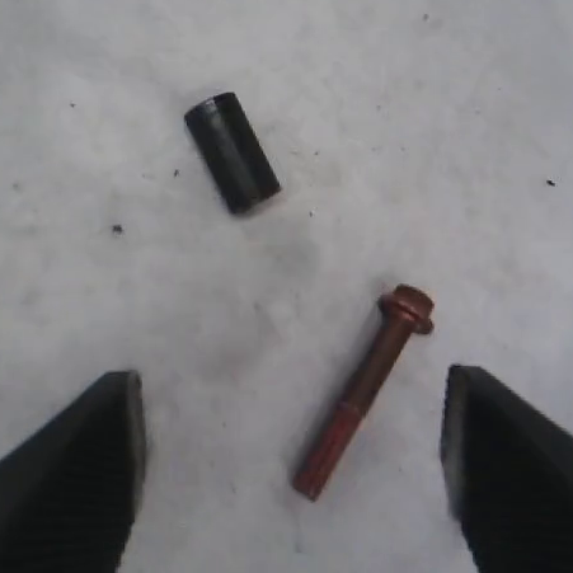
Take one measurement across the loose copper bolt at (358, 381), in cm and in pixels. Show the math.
Actual span ~ 7.3 cm
Edges: (292, 480), (421, 291)
Apparent span = sqrt((421 - 292)**2 + (480 - 291)**2) = 229 px
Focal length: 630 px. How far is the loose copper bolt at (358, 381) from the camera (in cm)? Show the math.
Distance from the camera = focal length * actual span / apparent span = 630 * 7.3 / 229 = 20.1 cm
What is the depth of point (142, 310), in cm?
18.1
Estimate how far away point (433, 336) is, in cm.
22.8
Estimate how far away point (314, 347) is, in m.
0.205
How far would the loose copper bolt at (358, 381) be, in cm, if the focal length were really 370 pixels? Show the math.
Distance from the camera = focal length * actual span / apparent span = 370 * 7.3 / 229 = 11.8 cm
